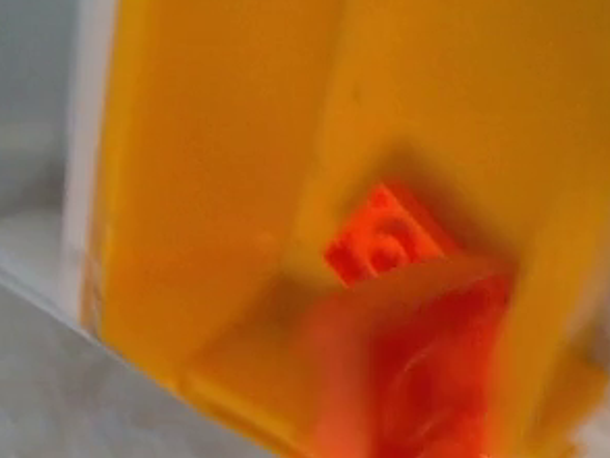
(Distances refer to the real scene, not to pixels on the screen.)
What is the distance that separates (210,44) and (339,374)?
0.122m

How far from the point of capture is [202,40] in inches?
8.19

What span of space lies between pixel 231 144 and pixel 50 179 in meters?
0.136

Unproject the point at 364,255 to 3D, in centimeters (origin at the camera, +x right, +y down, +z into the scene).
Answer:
(1.7, 0.8, 23.5)

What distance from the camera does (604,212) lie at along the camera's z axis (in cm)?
13.8

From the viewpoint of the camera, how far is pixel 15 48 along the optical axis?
305 mm

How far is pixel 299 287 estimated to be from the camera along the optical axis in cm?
26.9

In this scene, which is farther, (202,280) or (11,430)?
(11,430)

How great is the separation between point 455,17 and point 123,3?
0.294 ft

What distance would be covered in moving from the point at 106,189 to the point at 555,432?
0.395 ft

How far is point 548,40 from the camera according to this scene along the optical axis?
0.704 ft

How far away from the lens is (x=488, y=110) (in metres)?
0.225

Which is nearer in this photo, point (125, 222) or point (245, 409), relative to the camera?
point (125, 222)

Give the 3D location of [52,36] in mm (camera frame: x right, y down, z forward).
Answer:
(-96, -72, 317)

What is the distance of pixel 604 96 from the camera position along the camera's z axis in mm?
135

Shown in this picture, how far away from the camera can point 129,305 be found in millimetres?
219

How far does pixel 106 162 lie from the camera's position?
0.204 metres

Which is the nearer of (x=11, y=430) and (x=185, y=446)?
(x=185, y=446)

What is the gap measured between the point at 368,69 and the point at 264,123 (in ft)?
0.115

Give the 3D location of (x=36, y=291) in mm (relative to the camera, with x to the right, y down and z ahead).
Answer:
(-99, 23, 297)

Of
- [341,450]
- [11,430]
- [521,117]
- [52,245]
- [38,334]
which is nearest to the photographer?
[341,450]

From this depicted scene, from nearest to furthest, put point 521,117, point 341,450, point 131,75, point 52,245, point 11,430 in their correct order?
point 341,450
point 131,75
point 521,117
point 52,245
point 11,430

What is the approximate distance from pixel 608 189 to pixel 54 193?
251 millimetres
